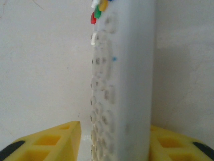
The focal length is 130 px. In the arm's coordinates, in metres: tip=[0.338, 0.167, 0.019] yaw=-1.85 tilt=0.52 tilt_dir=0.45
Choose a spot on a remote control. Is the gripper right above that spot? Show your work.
Remote control: at (123, 73)
Going straight down, the gripper lands at: (108, 127)
Offset right in the image ≈ 0.019 m
Offset up in the image ≈ 0.041 m
Image right, in the arm's axes = (cos(yaw), sin(yaw)) = (cos(-1.85), sin(-1.85)) = (-0.276, -0.961)
Image up, in the arm's axes = (-sin(yaw), cos(yaw)) = (0.961, -0.276)
Move = offset right * image right + offset up * image up = 0.019 * (-0.276, -0.961) + 0.041 * (0.961, -0.276) = (0.034, -0.030) m
Target = tip + move = (0.338, 0.167) + (0.034, -0.030) = (0.372, 0.137) m
Length of the move = sqrt(0.034^2 + (-0.030)^2) = 0.045 m
Lined up (within 0.02 m)? 0.045 >= 0.02, so no
